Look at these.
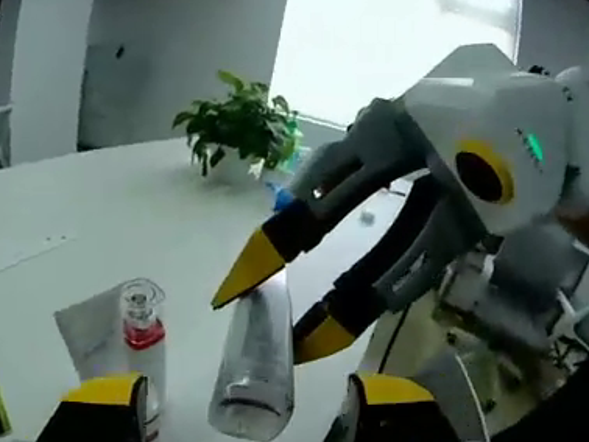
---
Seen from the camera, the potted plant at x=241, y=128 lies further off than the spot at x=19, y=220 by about 426 millimeters.
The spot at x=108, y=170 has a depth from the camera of 957 millimeters.
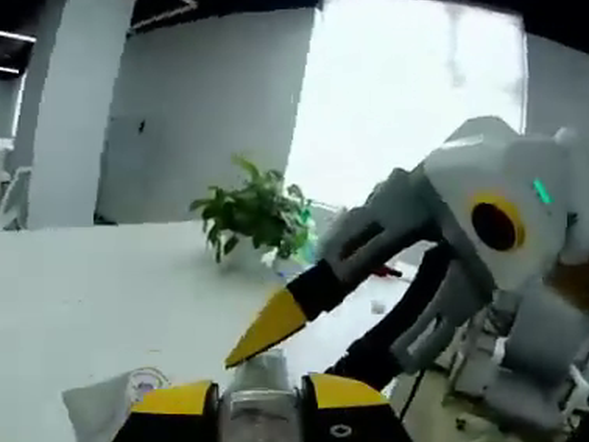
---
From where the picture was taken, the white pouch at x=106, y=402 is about 193 millimeters away.
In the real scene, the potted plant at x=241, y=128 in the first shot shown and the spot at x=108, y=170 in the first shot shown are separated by 462 millimeters, point to point.
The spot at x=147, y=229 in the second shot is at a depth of 1296 millimeters.
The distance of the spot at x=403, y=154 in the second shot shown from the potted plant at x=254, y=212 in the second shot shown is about 1734 millimeters.
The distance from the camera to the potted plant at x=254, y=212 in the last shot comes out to 1036 millimeters.
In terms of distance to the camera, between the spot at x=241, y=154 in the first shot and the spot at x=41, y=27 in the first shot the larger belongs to the spot at x=41, y=27 in the first shot.
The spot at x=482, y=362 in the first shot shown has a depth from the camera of 1651 millimeters.
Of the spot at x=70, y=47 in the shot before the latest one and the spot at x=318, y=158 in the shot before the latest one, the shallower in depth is the spot at x=318, y=158 in the shot before the latest one.
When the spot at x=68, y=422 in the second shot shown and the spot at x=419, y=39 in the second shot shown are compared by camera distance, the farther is the spot at x=419, y=39 in the second shot shown.
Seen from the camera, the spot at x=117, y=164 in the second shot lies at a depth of 3542 millimeters.
